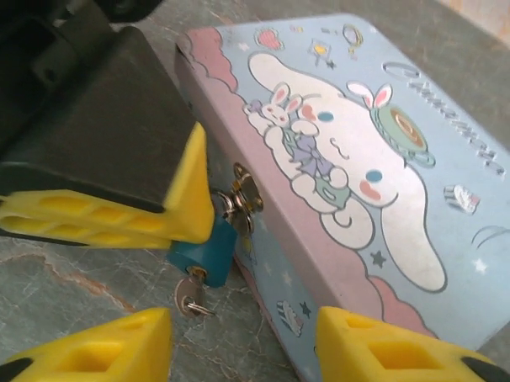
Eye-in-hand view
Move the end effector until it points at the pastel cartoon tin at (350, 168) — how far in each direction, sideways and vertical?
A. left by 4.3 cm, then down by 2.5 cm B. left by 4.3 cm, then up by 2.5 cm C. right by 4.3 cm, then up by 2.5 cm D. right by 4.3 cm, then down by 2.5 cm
C. right by 4.3 cm, then up by 2.5 cm
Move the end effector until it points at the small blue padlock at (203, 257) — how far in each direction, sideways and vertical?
left by 1.5 cm, then up by 0.3 cm
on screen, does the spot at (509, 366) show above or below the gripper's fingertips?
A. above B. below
B. below
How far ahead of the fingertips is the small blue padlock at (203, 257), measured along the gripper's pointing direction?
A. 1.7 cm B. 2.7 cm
B. 2.7 cm
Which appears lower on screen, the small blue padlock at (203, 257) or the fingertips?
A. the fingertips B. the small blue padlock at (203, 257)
A. the fingertips
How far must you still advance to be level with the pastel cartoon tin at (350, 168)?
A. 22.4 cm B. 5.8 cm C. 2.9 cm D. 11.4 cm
B. 5.8 cm
